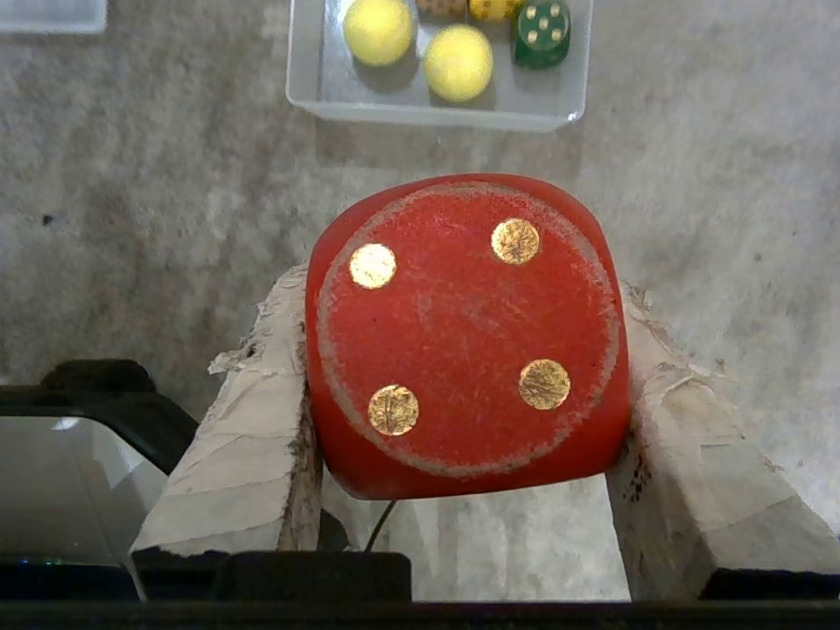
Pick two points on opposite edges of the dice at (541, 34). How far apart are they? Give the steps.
Actual size: about 5.2 cm
Endpoints: (513, 34), (570, 34)
Size in pixels = 570 - 513 = 57 px
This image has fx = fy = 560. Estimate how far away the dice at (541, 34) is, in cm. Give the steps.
Depth = focal length * actual size / size in pixels = 560 * 5.2 / 57 = 51.1 cm
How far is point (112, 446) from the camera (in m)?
0.350
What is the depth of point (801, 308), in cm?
57.1
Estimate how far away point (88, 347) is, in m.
0.609
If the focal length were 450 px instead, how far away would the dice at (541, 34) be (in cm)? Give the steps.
Depth = focal length * actual size / size in pixels = 450 * 5.2 / 57 = 41.1 cm
